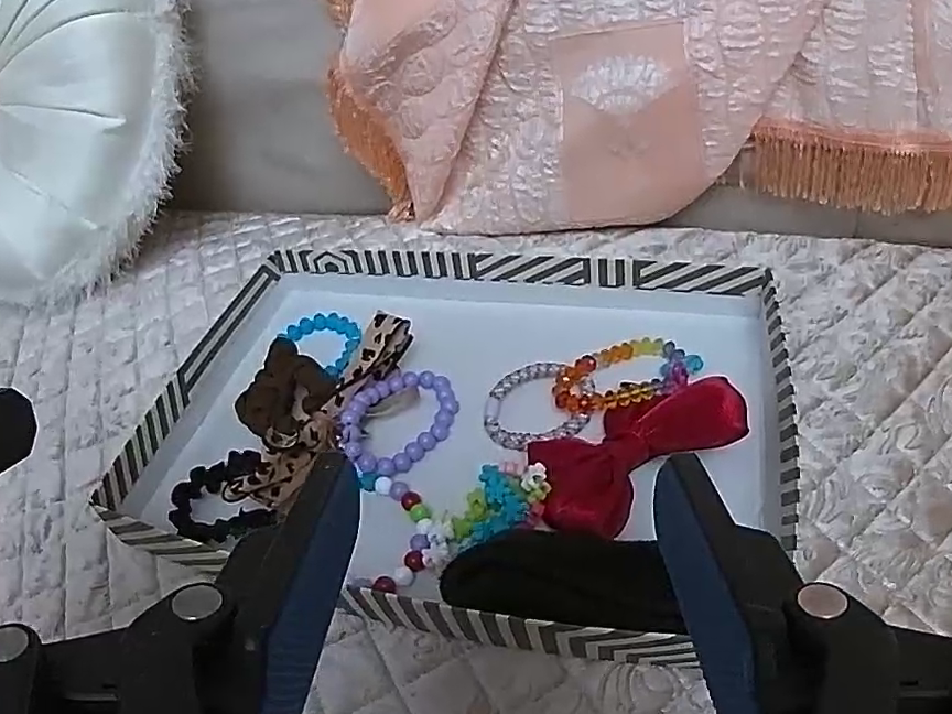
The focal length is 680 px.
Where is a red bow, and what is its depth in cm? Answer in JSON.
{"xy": [701, 418], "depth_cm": 30.1}
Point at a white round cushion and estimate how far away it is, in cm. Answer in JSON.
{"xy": [46, 139], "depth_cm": 46.4}
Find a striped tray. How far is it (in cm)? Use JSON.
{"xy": [187, 428], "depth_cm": 36.7}
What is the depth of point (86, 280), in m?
0.508
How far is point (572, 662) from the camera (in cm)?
24.7
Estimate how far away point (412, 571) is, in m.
0.289
